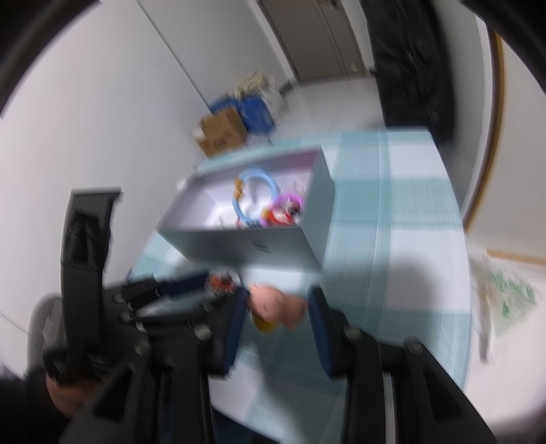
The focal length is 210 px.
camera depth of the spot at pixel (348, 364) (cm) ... 6.3
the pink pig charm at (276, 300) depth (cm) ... 10.7
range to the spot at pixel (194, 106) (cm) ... 110.5
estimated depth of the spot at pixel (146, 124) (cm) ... 86.6
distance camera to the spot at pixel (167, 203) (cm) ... 108.5
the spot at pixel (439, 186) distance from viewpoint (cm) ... 17.1
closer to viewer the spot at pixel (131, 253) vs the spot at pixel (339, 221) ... spot at pixel (339, 221)
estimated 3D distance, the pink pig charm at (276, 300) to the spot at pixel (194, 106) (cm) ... 144.3
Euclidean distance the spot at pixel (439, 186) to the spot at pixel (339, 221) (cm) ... 12.1
